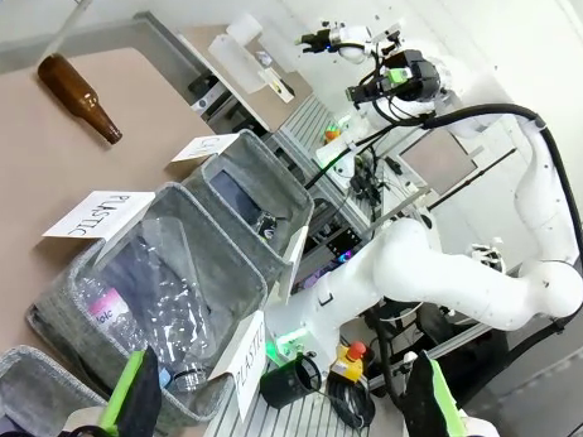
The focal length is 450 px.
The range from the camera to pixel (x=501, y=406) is 3002 mm.
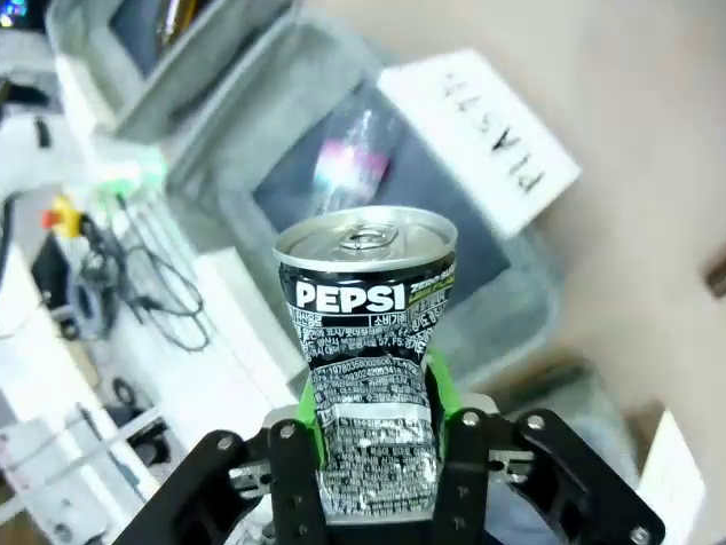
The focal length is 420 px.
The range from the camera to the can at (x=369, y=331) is 117 mm.
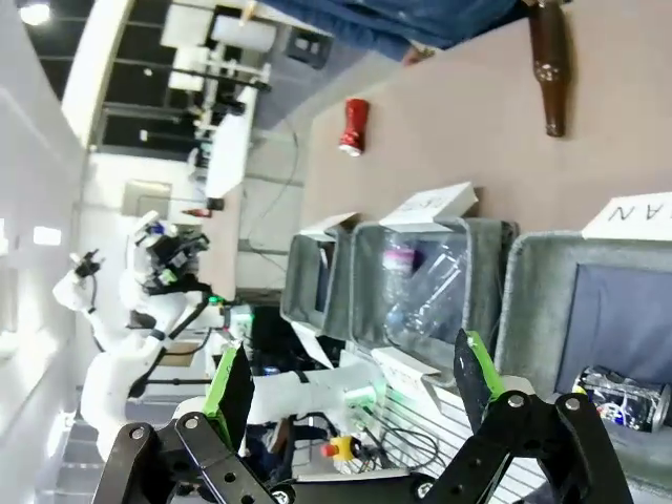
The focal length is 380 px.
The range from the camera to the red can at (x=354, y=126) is 811 mm.
